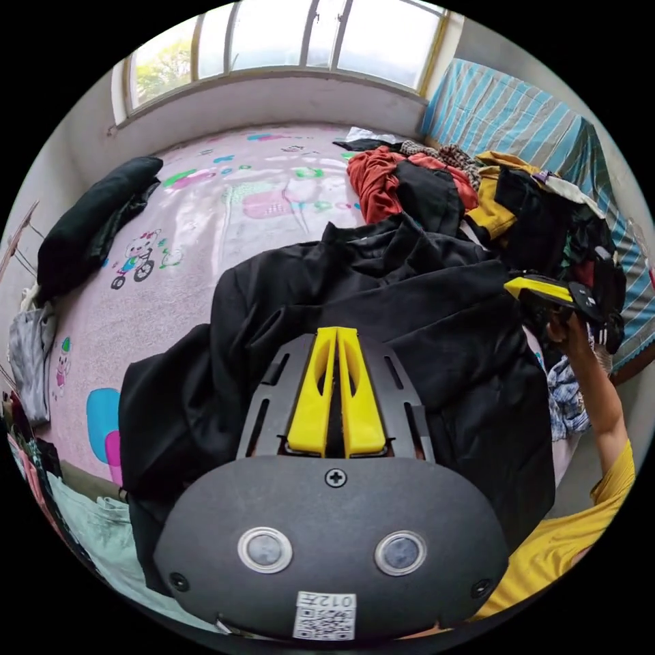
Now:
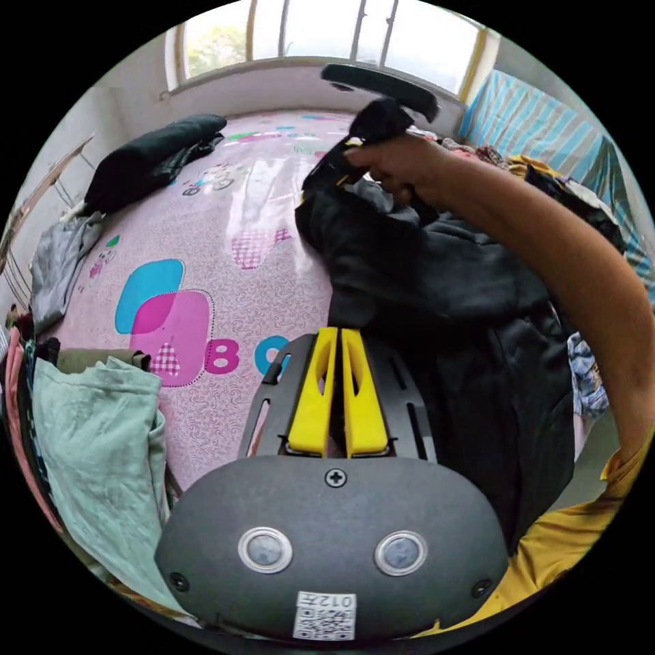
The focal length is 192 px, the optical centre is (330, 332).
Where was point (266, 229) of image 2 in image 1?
hidden
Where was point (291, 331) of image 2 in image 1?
hidden
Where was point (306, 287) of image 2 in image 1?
hidden
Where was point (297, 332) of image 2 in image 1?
hidden
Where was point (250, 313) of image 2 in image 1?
hidden
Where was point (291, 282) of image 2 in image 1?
hidden
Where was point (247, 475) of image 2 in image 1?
on the gripper
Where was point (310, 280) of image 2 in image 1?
hidden
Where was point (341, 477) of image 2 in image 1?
on the gripper
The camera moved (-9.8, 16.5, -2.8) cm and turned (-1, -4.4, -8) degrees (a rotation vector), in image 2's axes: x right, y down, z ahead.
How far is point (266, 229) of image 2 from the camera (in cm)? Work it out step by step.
Match in image 1: hidden, so can't triangulate
Depth ≈ 27.7 cm
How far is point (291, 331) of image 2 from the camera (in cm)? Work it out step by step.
Match in image 1: hidden, so can't triangulate
Depth ≈ 20.7 cm
